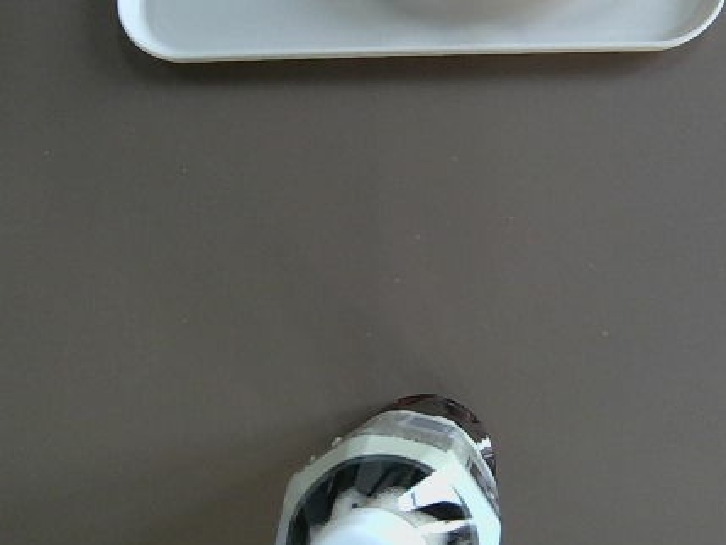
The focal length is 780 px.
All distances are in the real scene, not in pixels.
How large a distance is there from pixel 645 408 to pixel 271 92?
0.247m

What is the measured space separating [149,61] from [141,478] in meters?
0.219

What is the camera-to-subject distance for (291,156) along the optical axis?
1.338 feet

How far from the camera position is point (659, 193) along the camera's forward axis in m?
0.378

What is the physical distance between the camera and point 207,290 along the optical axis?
1.338 feet

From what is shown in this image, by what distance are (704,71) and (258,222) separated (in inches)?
9.31

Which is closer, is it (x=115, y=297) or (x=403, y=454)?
(x=403, y=454)

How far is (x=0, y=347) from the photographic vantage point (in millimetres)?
422

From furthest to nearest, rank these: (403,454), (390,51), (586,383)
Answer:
(390,51) > (586,383) > (403,454)

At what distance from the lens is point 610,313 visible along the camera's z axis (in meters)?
0.376

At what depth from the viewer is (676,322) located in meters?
0.371

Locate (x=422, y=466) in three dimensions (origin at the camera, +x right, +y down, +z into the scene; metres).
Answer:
(0.016, 0.054, 0.216)

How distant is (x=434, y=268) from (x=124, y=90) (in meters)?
0.193

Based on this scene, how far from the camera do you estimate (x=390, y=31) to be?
0.405m

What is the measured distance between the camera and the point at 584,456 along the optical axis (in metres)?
0.372

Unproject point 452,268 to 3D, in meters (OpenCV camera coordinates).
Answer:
(0.045, -0.002, 0.390)

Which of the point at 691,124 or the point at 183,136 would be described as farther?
the point at 183,136

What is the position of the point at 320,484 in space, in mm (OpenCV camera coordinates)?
(-12, 59, 220)

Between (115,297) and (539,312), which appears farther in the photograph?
(115,297)

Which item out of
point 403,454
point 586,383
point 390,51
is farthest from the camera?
point 390,51

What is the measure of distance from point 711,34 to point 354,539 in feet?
1.050

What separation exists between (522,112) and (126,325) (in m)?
0.231

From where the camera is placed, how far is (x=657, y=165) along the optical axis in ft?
1.244
